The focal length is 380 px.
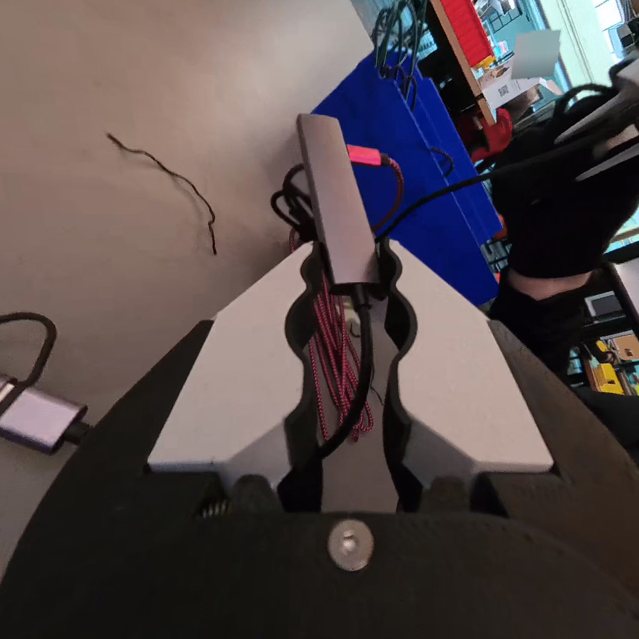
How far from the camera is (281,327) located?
0.307ft

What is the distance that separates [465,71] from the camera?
1.434 meters

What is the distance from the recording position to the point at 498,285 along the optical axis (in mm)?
396

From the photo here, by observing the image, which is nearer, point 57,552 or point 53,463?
point 57,552

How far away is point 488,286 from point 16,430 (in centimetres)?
39.9

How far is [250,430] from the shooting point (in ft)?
0.234

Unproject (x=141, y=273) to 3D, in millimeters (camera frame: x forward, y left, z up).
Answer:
(207, 92, 26)

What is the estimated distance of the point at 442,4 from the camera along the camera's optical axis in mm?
1366

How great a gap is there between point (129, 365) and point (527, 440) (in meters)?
0.178

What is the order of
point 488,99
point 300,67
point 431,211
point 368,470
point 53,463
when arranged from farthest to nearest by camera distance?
point 488,99, point 300,67, point 431,211, point 368,470, point 53,463

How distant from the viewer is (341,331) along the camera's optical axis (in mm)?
318

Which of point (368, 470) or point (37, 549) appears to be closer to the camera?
point (37, 549)

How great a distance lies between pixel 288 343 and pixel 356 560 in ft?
0.150

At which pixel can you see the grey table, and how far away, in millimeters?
(51, 79), 199 millimeters

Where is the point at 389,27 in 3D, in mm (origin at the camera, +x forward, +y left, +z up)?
(302, -63, 259)

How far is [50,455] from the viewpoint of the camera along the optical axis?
161 mm

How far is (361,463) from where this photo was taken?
297 millimetres

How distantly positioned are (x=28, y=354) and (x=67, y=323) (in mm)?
19
